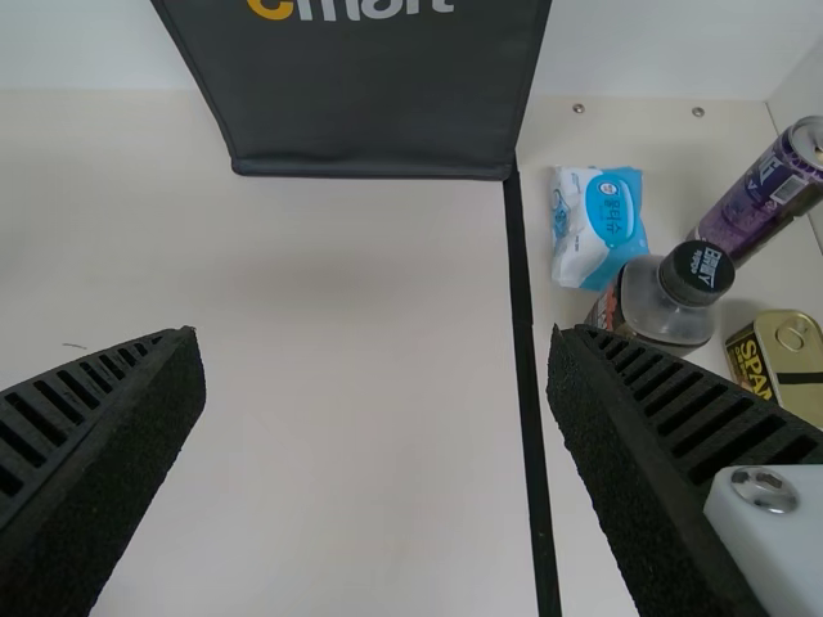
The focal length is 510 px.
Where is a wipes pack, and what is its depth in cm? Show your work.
Pixel: (598, 225)
Opposite edges: (550, 230), (643, 227)
Span in pixels = √((643 - 550)² + (230 - 227)²) = 93 px
True span ≈ 8.6 cm
Depth = focal length × true span / span in pixels = 510 × 8.6 / 93 = 47.2 cm
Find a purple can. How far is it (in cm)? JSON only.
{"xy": [772, 187], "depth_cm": 40.0}
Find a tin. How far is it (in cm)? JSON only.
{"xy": [785, 361], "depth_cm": 41.8}
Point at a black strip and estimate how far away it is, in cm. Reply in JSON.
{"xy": [526, 323], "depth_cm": 47.5}
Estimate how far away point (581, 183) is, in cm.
48.3
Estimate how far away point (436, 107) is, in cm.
46.8
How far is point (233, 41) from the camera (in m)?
0.41
